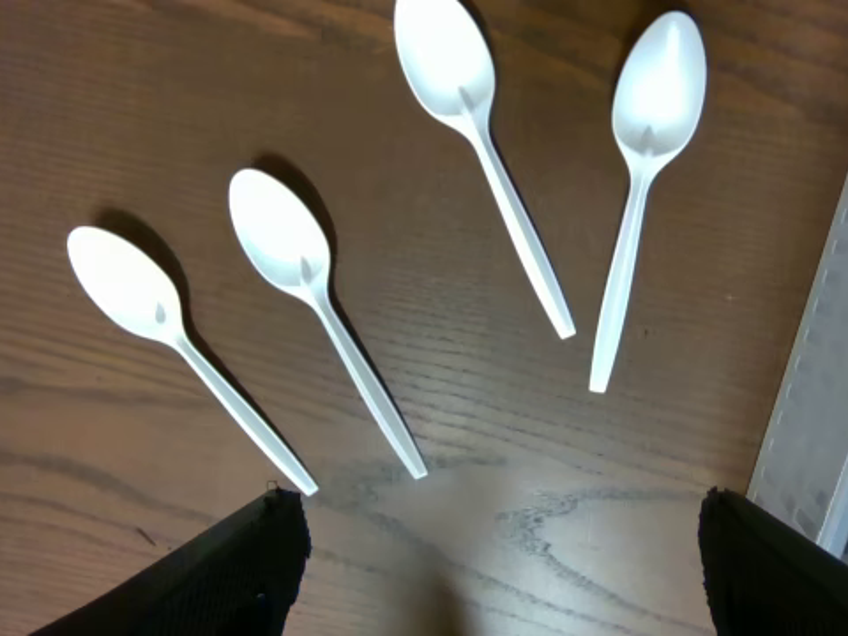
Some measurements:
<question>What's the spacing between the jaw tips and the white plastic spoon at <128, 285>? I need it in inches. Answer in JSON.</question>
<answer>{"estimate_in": 10.0}</answer>
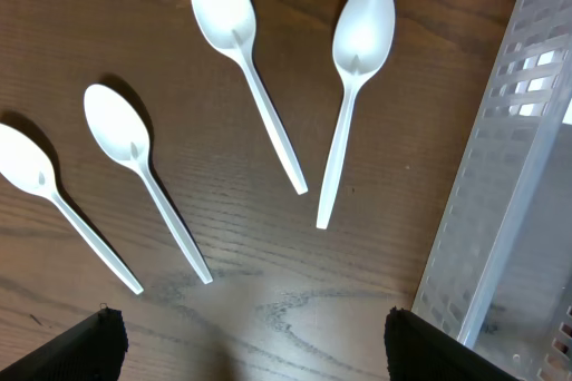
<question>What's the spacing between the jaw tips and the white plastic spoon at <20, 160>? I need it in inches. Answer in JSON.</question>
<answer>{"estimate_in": 9.9}</answer>
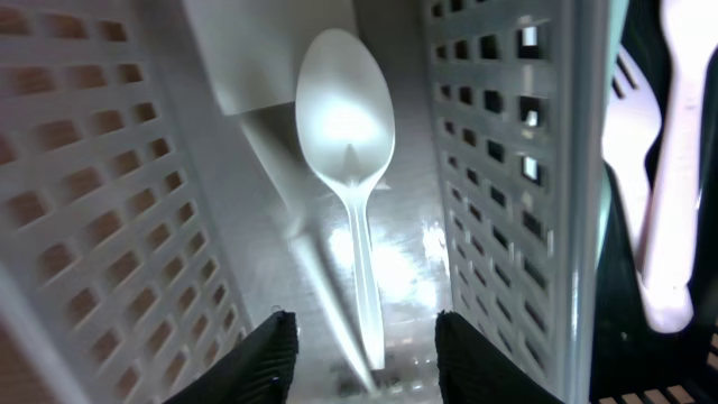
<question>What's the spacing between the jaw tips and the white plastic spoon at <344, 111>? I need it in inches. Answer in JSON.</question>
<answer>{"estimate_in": 3.5}</answer>
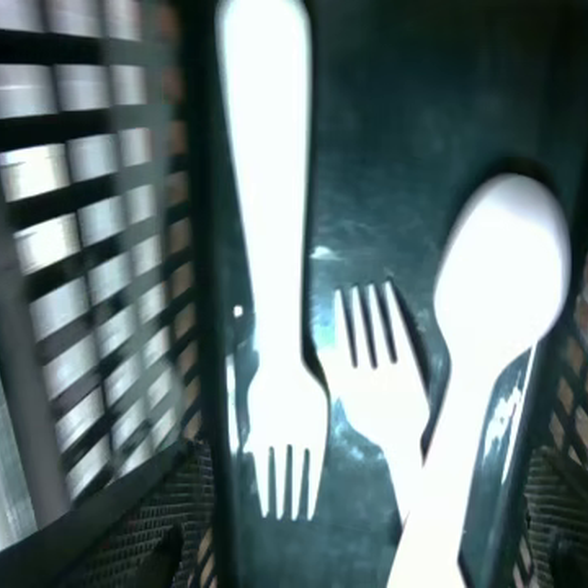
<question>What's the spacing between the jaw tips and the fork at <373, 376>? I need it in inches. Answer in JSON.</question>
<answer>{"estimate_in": 3.0}</answer>
